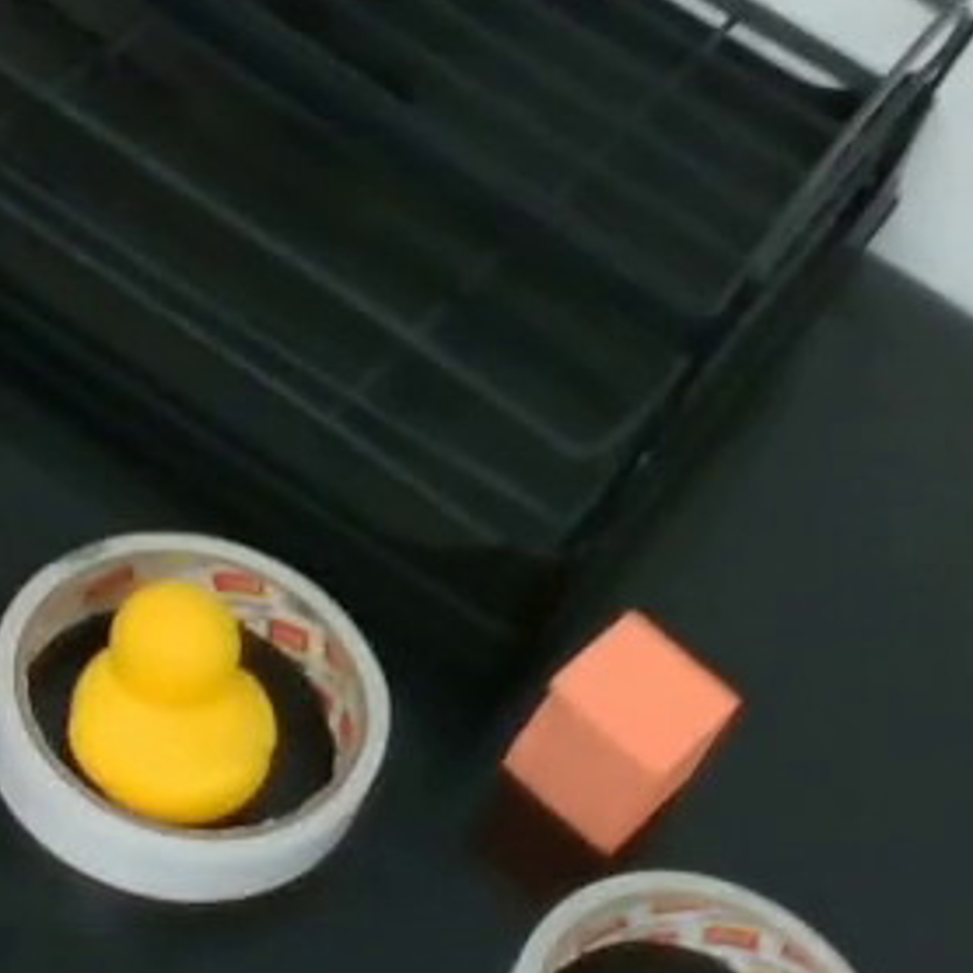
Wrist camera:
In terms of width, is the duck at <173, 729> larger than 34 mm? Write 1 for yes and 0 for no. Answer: 1
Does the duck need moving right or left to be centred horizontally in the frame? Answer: right
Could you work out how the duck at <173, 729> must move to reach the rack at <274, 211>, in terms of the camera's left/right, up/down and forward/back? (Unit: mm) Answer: right: 8 mm, up: 148 mm, forward: 153 mm
